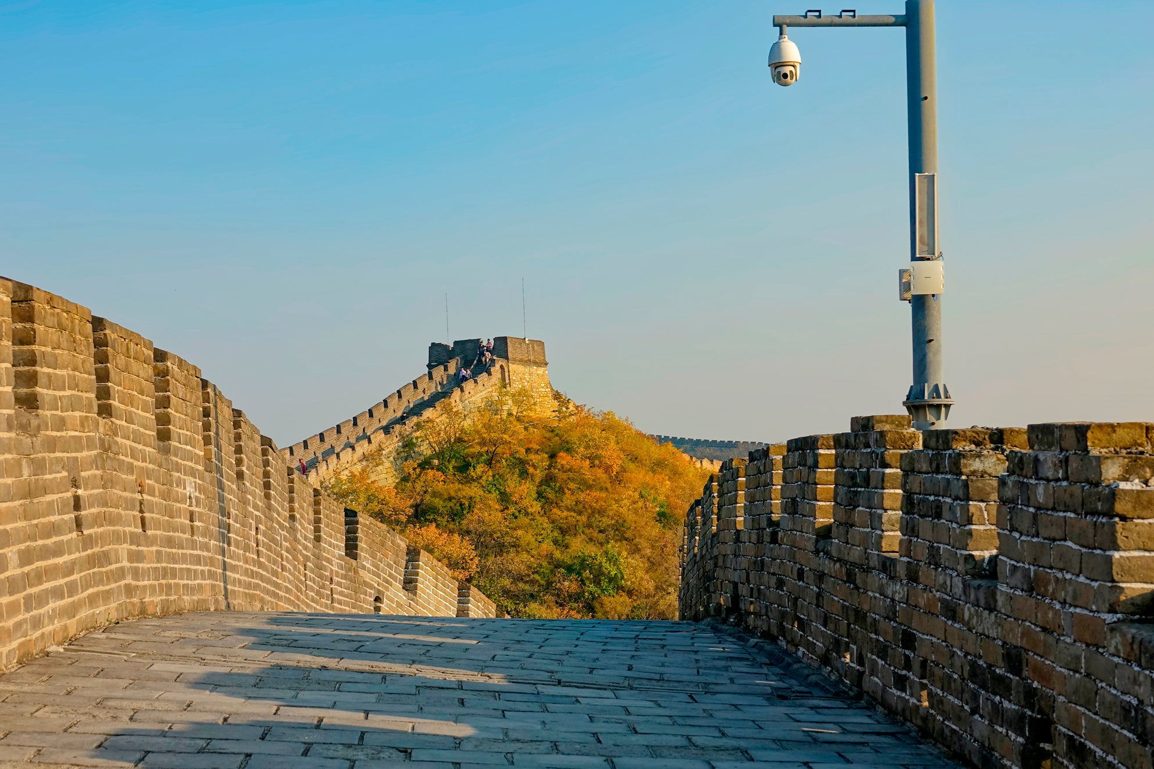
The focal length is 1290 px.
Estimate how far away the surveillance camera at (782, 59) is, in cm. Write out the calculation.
Edges: (785, 26), (778, 84)
True span ≈ 37.1 cm
Span in pixels = √((785 - 778)² + (84 - 26)²) = 58 px
Distance = focal length × true span / span in pixels = 1290 × 37.1 / 58 = 825.2 cm
